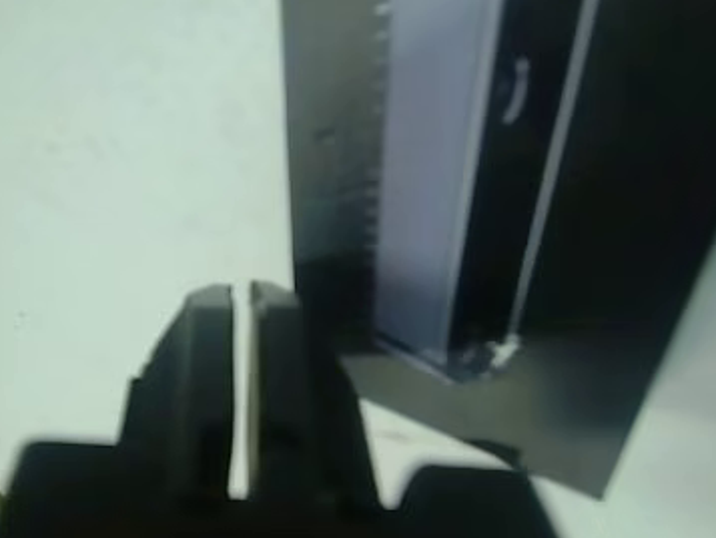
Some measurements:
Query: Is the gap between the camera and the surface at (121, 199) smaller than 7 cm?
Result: no
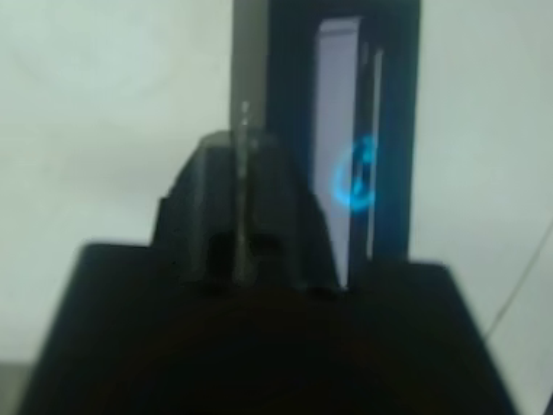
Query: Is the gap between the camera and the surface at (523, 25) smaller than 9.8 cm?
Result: no
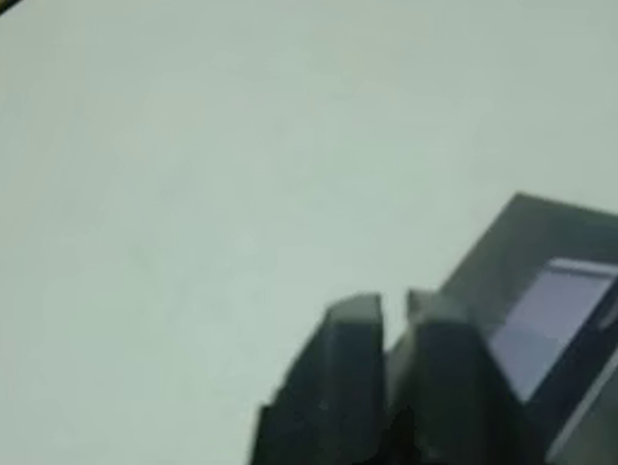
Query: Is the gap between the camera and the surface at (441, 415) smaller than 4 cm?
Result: no
